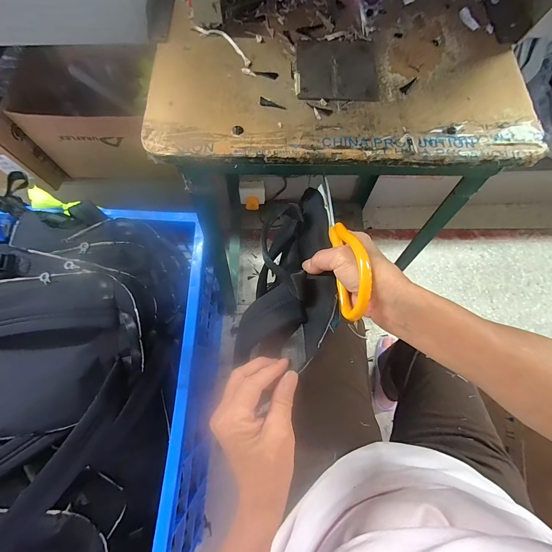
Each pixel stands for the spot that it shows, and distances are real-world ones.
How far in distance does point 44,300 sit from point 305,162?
0.548m

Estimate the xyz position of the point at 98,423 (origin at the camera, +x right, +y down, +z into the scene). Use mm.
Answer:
(-288, 239, 464)

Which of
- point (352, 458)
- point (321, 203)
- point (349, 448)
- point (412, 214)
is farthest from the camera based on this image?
point (412, 214)

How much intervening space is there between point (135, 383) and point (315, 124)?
1.768 feet

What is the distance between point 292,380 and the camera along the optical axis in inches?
10.17

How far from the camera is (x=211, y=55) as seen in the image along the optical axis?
38.1cm

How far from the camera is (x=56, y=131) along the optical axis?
770 millimetres

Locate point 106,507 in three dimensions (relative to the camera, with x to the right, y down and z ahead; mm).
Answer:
(-319, 435, 538)

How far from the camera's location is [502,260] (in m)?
1.133

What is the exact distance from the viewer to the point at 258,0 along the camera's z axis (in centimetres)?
41.2

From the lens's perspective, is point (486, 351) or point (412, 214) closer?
point (486, 351)

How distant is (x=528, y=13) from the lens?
37.7cm

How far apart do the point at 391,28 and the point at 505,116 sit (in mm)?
200

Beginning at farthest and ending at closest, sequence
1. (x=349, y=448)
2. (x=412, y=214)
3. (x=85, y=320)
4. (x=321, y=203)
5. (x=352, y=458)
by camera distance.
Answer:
(x=412, y=214) → (x=85, y=320) → (x=349, y=448) → (x=352, y=458) → (x=321, y=203)

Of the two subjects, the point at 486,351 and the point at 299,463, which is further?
the point at 299,463

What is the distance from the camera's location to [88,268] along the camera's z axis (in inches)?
23.22

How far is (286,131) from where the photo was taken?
13.48 inches

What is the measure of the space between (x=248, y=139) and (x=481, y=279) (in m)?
1.144

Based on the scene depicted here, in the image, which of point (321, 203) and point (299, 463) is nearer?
point (321, 203)

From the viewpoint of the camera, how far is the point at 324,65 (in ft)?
1.227

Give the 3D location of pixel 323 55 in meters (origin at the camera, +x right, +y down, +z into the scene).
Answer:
(0.063, -0.294, 0.381)

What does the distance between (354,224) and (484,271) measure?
54.6cm

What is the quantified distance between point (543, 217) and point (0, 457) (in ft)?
5.758
